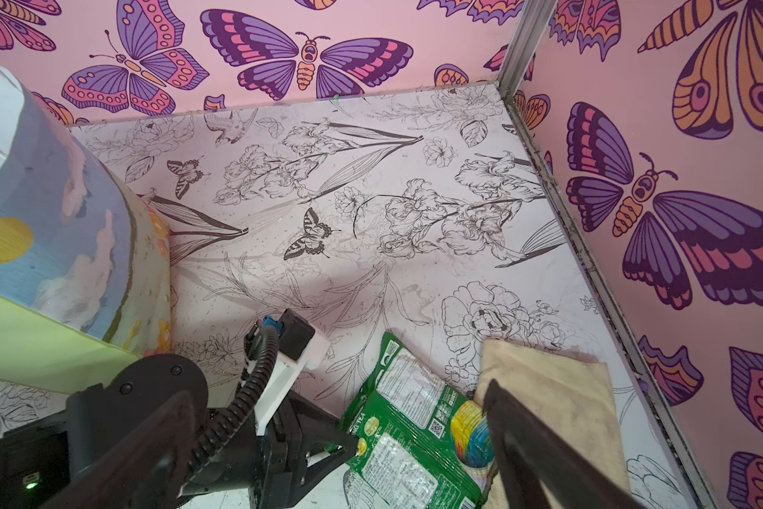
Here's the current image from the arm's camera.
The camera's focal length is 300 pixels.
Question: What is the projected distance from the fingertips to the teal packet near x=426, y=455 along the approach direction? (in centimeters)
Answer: 10.2

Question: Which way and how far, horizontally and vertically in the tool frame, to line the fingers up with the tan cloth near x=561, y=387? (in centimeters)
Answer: right 23.5, down 18.3

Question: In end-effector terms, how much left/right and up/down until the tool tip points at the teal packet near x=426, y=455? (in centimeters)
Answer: right 8.1, down 20.3

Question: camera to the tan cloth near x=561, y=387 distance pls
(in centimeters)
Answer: 31.5

